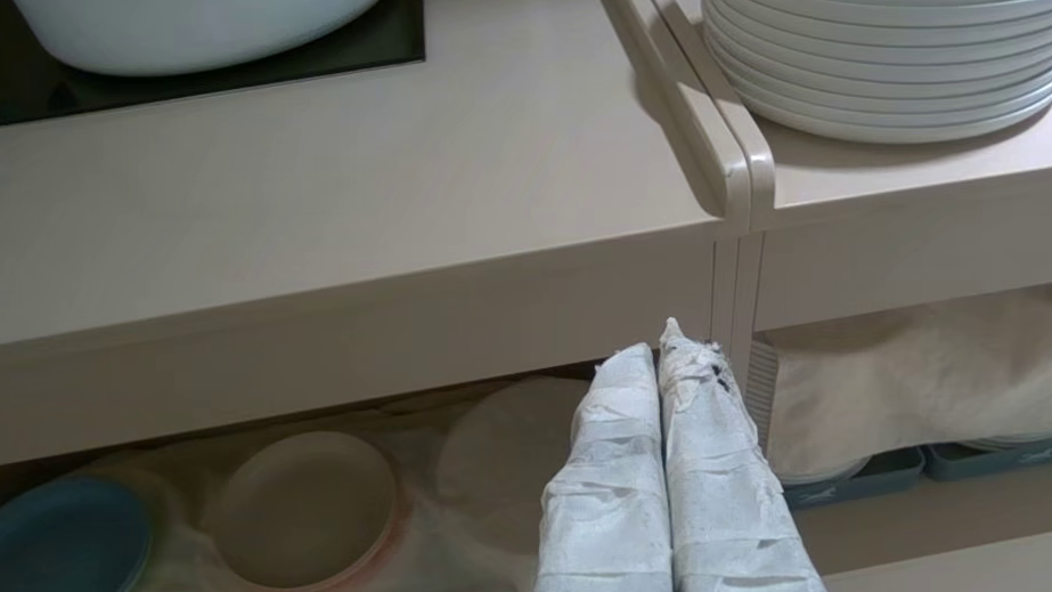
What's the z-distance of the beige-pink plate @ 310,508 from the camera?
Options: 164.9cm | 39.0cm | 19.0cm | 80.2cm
80.2cm

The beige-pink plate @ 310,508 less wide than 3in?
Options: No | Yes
No

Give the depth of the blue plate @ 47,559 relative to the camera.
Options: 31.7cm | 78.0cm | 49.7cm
78.0cm

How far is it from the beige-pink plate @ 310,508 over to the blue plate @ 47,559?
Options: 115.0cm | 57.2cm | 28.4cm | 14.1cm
28.4cm

